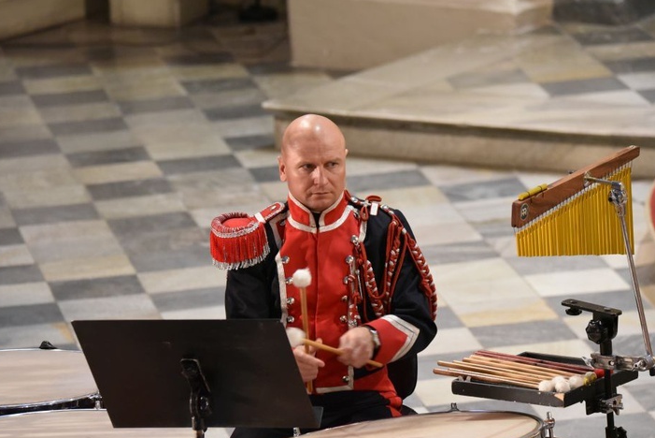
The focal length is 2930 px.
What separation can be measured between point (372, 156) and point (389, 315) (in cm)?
890

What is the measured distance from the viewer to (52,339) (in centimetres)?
1140

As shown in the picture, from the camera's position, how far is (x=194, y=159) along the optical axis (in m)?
16.2

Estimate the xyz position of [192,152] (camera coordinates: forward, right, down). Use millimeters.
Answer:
(16501, -762, -376)

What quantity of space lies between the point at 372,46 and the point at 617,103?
401 cm

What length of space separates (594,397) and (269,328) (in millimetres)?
1117

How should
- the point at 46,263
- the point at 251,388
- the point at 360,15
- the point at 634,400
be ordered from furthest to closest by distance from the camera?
the point at 360,15 → the point at 46,263 → the point at 634,400 → the point at 251,388

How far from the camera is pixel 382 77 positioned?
17.5 meters

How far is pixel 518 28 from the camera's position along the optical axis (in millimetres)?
19047

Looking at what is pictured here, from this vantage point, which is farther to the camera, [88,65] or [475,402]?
[88,65]

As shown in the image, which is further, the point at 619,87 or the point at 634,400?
the point at 619,87

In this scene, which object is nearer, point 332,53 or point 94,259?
point 94,259

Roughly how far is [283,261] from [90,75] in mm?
12756

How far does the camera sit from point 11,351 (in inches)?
322

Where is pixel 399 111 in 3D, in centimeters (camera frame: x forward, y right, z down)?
(1598, 39, -58)

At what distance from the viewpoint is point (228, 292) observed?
7.38 meters

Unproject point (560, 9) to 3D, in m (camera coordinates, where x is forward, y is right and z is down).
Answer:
(19.36, 1.54, -1.38)

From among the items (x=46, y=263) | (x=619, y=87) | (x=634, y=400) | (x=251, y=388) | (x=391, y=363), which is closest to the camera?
(x=251, y=388)

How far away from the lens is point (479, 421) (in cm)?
664

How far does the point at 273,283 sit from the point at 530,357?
0.70m

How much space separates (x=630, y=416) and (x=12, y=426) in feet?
10.9

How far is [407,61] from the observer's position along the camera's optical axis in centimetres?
1822

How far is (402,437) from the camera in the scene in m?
6.50
